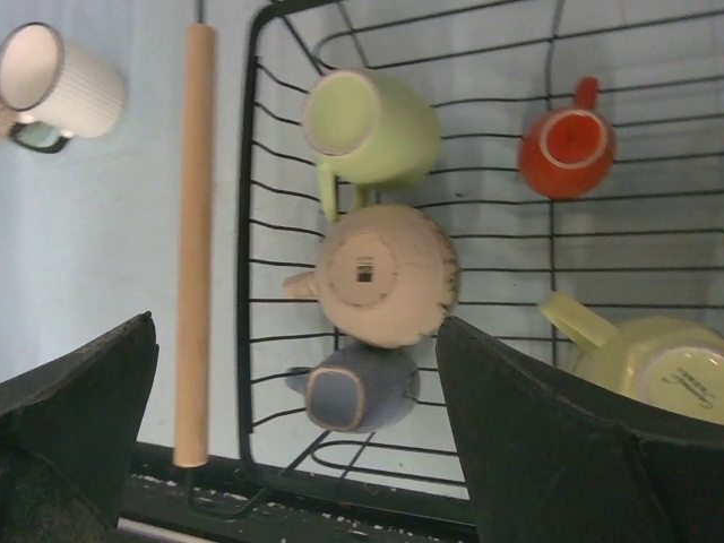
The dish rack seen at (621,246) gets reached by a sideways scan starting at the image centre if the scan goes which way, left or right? right
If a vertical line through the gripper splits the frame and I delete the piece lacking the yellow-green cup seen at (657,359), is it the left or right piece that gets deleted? left
